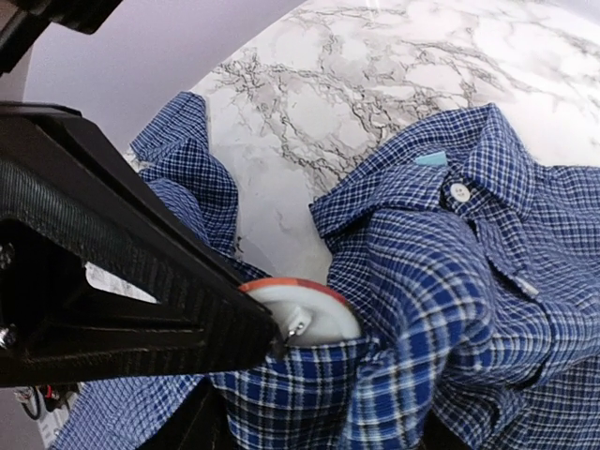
| TCP-closest the cloth @ (472, 285) or the white button @ (459, 191) | the cloth |
